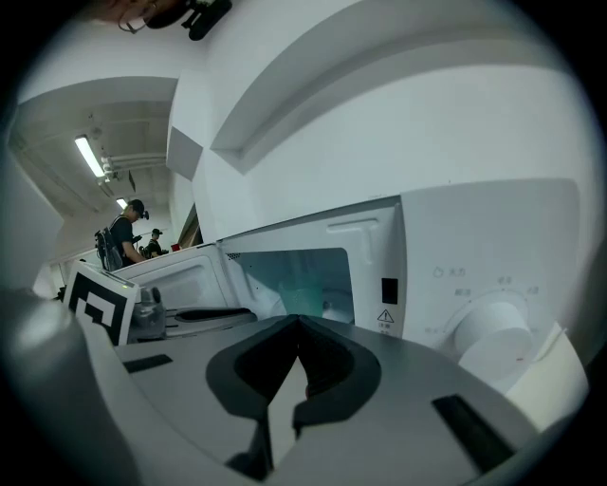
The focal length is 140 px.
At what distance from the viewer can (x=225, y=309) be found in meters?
0.167

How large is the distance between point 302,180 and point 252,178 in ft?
0.991

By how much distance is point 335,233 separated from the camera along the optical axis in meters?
0.113

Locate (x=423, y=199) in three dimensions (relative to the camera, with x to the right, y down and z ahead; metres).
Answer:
(0.048, -0.018, 0.047)

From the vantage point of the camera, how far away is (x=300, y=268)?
486 mm

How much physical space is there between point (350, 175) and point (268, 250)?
1.001 ft

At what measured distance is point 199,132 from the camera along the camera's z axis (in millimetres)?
491

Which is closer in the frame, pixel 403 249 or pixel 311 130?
pixel 403 249

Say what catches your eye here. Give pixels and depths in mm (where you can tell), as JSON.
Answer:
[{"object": "round dial", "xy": [492, 335]}, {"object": "cup", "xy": [302, 303], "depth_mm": 225}]

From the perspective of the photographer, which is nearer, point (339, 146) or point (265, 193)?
point (339, 146)

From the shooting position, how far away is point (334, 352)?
0.221 feet

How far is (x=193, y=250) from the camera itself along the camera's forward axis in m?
0.253

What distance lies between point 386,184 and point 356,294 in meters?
0.302

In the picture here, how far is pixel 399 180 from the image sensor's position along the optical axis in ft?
0.912

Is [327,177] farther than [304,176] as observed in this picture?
No

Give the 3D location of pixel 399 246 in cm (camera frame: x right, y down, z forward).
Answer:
(6.3, 0.2, 8.3)

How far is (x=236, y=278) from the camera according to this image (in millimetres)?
314

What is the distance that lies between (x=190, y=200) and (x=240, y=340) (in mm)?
1567
